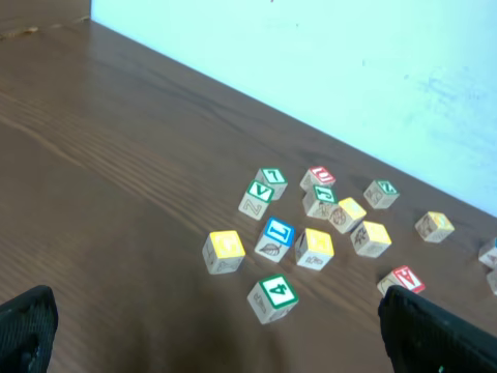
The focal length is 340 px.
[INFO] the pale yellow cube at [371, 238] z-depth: 393 millimetres
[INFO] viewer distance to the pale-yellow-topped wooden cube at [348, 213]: 415 millimetres
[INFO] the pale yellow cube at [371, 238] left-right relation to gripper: right
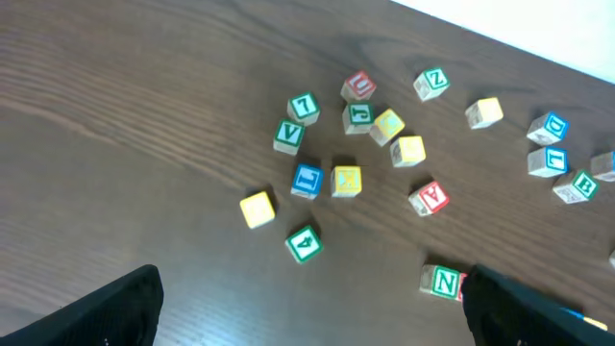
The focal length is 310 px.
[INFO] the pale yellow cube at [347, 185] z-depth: 359 millimetres
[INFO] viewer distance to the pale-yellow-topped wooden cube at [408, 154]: 379 millimetres
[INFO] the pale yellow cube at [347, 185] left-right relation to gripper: right
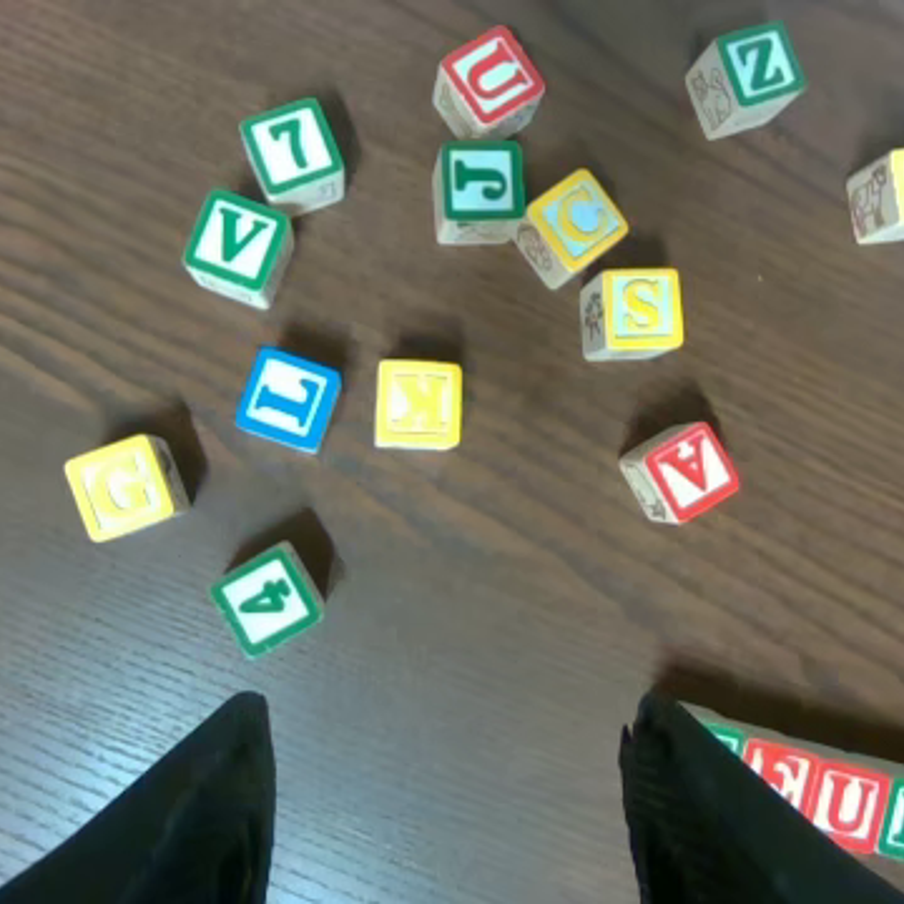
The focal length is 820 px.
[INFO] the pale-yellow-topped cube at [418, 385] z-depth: 294 millimetres
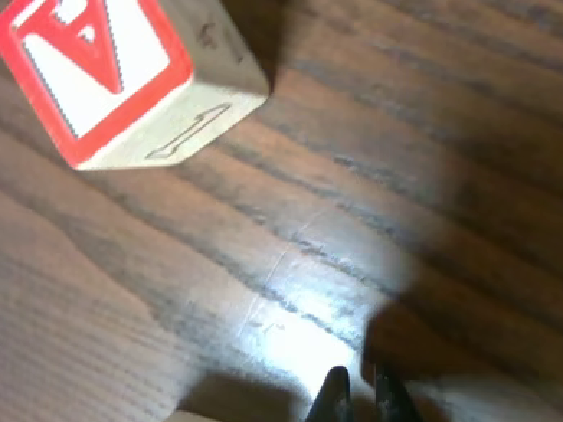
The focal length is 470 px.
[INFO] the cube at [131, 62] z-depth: 73 millimetres
